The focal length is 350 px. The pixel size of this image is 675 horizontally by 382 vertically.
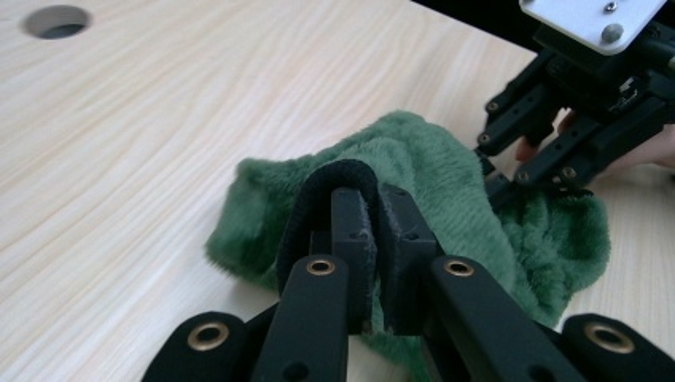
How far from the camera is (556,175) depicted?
19.7 cm

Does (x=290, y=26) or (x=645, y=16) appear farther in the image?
(x=290, y=26)

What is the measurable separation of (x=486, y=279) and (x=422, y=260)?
0.014 m

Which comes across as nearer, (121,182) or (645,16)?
(645,16)

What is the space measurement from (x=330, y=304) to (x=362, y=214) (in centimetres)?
3.2

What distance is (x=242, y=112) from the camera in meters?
0.265

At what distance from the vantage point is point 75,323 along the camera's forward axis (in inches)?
6.81

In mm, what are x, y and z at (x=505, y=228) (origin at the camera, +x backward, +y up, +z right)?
(-217, -23, 106)

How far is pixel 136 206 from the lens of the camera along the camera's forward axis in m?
0.211

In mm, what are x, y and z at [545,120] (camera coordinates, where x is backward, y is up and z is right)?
(-224, 46, 135)

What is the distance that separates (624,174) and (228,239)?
12.33 inches

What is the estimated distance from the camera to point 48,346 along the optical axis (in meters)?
0.167

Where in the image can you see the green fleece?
(414, 174)

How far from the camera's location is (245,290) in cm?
19.3

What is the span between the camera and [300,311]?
59 millimetres

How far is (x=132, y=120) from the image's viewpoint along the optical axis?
0.810 ft

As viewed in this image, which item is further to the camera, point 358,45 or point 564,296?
point 358,45

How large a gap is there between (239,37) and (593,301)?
340 millimetres
